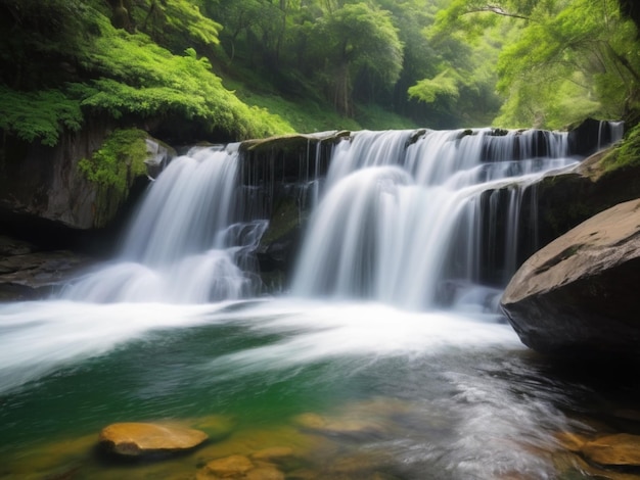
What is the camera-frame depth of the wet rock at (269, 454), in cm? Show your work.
Opposite edges: (250, 456), (294, 451)
Actual size parallel to the image plane: about 25.2 cm
Size in the image = sqrt((294 - 250)^2 + (456 - 451)^2) = 44 px
Focal length: about 400 px
Distance from the camera = focal length * actual size / size in the image = 400 * 25.2 / 44 = 229.1 cm
